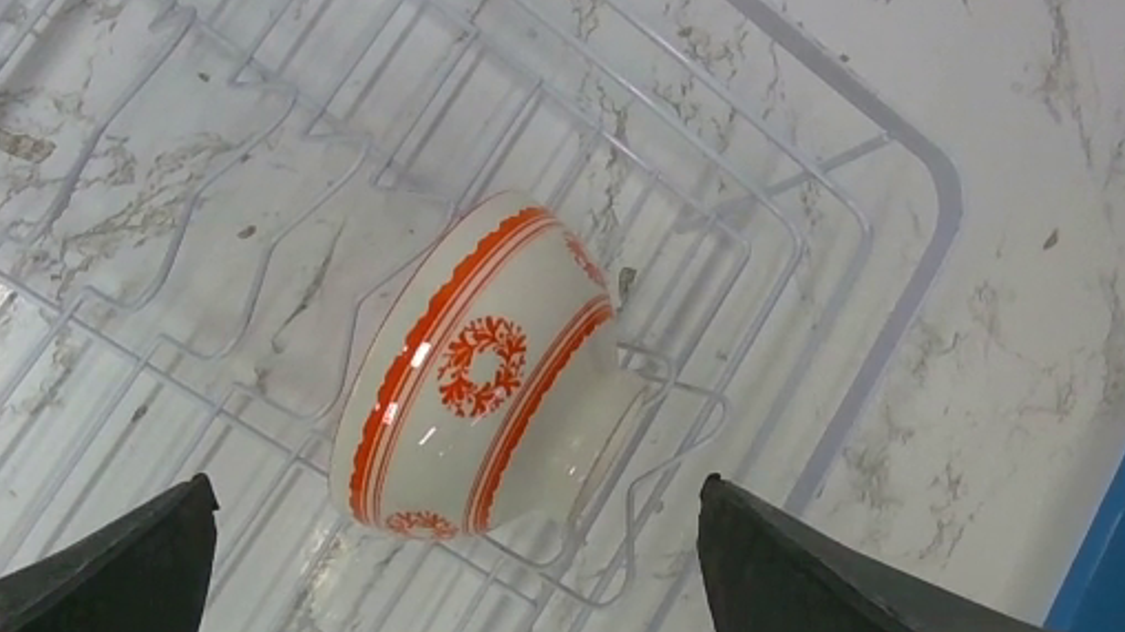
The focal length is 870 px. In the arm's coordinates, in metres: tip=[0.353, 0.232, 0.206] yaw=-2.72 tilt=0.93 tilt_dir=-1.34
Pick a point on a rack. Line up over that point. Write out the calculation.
Rack: at (138, 118)
Where the gripper would land: (380, 475)
Error right in the image ≈ -0.074 m
Error up in the image ≈ 0.125 m
Image right, in the arm's axes = (cos(yaw), sin(yaw)) = (cos(-2.72), sin(-2.72)) = (-0.912, -0.409)
Image up, in the arm's axes = (-sin(yaw), cos(yaw)) = (0.409, -0.912)
Move = error right · image right + error up · image up = -0.074 · (-0.912, -0.409) + 0.125 · (0.409, -0.912) = (0.119, -0.084) m
Target = tip + move = (0.353, 0.232) + (0.119, -0.084) = (0.472, 0.148) m
Distance to move = √(0.119² + (-0.084)²) = 0.146 m
Lined up before moving (within 0.02 m)? 0.146 ≥ 0.02, so no
